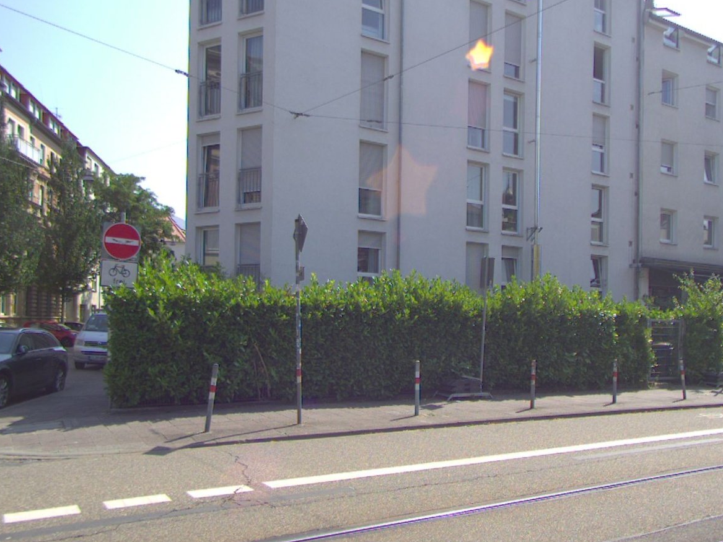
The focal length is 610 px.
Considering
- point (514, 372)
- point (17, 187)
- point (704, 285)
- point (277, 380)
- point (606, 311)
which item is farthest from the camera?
point (17, 187)

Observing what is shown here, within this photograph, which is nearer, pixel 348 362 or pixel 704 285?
pixel 348 362

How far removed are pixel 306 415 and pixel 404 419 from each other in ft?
5.01

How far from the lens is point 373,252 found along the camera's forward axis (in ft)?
64.1

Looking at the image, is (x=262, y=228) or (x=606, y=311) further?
(x=262, y=228)

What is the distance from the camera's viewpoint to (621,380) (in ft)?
52.1

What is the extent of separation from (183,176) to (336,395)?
10095mm

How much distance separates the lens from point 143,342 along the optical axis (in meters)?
9.90

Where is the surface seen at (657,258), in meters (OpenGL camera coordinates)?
(12.17, 0.48, -25.31)

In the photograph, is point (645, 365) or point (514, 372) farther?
point (645, 365)

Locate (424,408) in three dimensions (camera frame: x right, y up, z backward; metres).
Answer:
(1.10, -2.31, -10.56)

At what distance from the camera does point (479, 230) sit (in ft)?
69.9

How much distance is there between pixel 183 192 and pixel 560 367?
11.9m

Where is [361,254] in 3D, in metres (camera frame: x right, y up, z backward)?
(0.00, 0.54, -22.38)

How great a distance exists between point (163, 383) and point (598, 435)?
263 inches

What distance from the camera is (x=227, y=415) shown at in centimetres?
925

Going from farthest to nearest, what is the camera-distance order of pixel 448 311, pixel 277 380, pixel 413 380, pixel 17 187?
pixel 17 187, pixel 448 311, pixel 277 380, pixel 413 380

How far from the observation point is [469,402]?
1151cm

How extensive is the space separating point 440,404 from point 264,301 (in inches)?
146

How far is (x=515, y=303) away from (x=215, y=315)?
7177 mm

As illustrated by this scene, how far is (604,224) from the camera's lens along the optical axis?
24.8 meters

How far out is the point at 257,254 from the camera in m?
17.4

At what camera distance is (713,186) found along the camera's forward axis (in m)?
28.8
